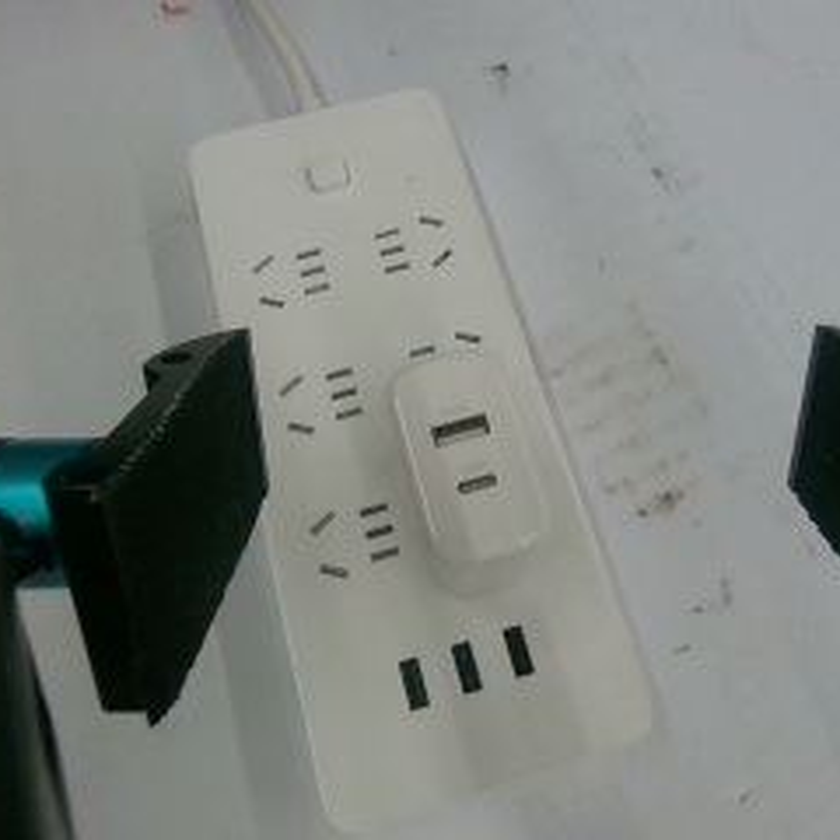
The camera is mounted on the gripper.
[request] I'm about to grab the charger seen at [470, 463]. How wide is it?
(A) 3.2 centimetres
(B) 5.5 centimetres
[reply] A
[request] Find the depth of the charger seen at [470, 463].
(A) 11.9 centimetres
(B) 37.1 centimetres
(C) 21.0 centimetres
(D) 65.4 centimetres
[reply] C
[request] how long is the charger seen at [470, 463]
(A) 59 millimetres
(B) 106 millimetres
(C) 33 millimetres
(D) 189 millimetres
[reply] A
